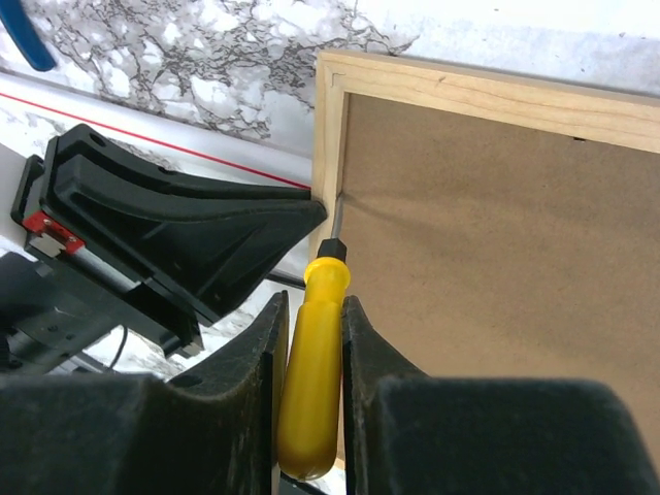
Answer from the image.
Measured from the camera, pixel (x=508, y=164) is 180 mm away.
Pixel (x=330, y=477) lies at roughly 399 mm from the camera.
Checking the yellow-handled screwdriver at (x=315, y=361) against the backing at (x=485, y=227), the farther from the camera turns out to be the backing.
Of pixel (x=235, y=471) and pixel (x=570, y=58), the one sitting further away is pixel (x=570, y=58).
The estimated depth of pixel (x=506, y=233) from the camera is 194 mm.
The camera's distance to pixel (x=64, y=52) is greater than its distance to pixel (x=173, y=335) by 114 mm.
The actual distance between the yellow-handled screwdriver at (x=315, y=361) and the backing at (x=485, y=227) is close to 121 mm.
